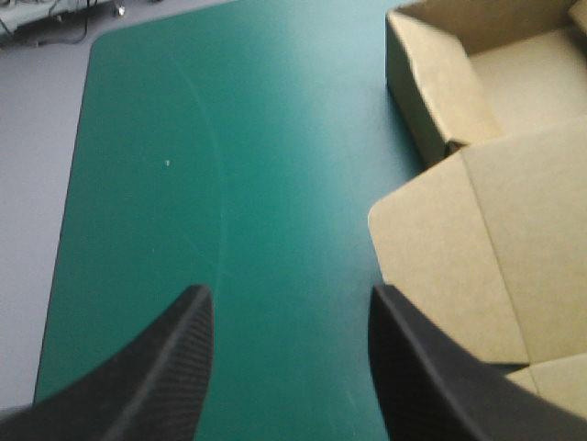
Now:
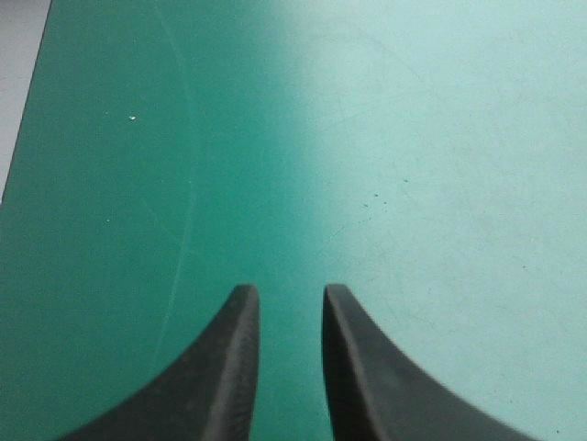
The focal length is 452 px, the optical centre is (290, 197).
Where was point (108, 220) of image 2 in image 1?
[151, 249]
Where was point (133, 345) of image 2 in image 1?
hidden
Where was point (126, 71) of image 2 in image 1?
[159, 121]
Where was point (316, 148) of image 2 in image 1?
[324, 183]
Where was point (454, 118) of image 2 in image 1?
hidden
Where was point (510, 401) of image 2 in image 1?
hidden
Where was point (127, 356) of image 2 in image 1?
hidden
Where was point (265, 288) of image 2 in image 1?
[286, 302]
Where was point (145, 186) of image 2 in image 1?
[181, 220]
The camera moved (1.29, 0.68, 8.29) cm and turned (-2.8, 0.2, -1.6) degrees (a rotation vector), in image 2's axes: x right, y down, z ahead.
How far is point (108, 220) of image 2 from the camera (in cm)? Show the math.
Match in image 1: (151, 249)
Lens distortion: small
With the camera's turn undone = (151, 249) rotated by (2.8, -0.2, 1.6) degrees = (149, 223)
Disparity in x = 149 − 108 = 41 px
Pixels from centre = 149 − 290 = -141 px
Depth = (focal length × move right − pixels from centre × move ahead) / disparity = (452 × 1.29 − (-141) × 8.29) / 41 = (583.08 − (-1168.89)) / 41 = 1751.97 / 41 = 42.7 cm
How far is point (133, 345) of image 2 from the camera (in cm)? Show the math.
Match in image 1: hidden, so can't triangulate
Depth ≈ 36.9 cm
